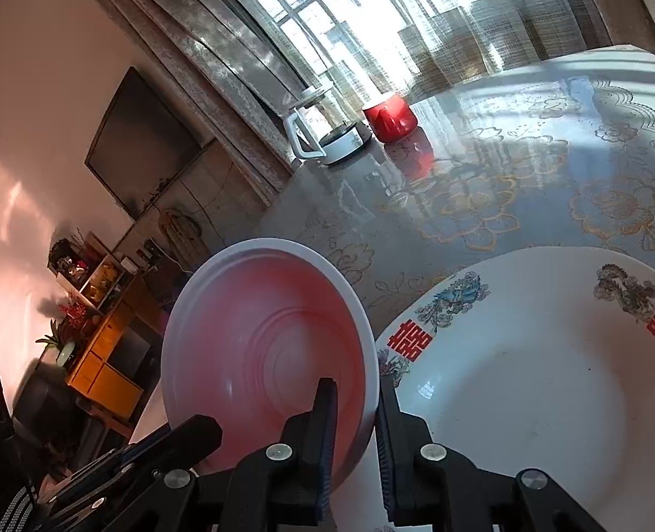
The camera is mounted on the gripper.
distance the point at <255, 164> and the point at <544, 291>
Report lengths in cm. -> ~134.0 cm
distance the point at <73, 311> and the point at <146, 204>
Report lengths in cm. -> ~141.7 cm
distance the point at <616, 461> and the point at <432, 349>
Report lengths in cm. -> ~12.1 cm
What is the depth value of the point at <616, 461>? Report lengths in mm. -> ~86 mm
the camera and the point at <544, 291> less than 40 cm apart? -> yep
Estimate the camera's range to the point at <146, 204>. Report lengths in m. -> ~1.915 m
